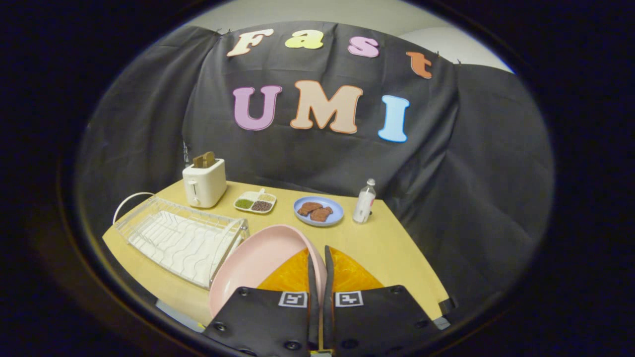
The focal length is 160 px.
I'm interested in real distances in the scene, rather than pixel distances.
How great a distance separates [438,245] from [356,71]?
116.9 cm

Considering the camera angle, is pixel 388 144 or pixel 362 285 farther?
pixel 388 144

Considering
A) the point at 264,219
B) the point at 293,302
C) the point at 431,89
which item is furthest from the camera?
the point at 431,89

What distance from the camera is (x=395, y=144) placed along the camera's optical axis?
0.759 metres

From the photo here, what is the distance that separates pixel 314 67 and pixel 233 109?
0.514 metres

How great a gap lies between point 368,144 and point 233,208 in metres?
0.713

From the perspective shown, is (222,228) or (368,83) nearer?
(222,228)

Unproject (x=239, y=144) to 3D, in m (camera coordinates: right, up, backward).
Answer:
(-0.450, 0.261, -0.804)

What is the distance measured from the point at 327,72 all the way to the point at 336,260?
36.09 inches

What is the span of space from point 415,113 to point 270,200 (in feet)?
2.924

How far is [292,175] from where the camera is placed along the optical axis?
0.875 m

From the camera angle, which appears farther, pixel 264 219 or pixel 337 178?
pixel 337 178

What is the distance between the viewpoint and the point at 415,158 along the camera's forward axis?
30.23 inches

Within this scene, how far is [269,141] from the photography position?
801 millimetres

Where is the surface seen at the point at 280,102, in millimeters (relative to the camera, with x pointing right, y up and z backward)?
(-205, 487, -715)

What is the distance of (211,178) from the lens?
51.3cm

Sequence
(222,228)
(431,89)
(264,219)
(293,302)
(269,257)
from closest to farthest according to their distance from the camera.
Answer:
(293,302), (269,257), (222,228), (264,219), (431,89)

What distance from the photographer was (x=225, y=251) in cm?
28.2

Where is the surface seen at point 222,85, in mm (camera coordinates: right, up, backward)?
(-583, 681, -640)

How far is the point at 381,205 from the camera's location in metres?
0.723

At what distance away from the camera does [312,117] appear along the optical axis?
0.749 meters

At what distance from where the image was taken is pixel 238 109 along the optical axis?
28.37 inches

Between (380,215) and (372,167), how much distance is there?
0.301 meters
